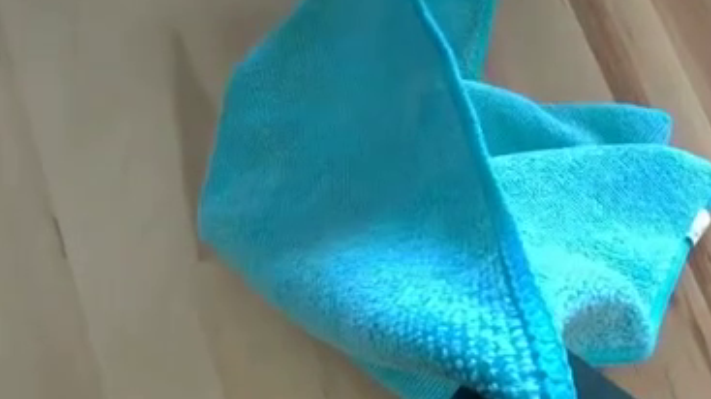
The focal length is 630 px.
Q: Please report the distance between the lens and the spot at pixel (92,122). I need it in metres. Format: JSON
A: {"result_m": 0.316}
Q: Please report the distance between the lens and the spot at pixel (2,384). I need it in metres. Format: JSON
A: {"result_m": 0.278}
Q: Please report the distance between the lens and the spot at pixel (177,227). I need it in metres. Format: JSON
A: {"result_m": 0.298}
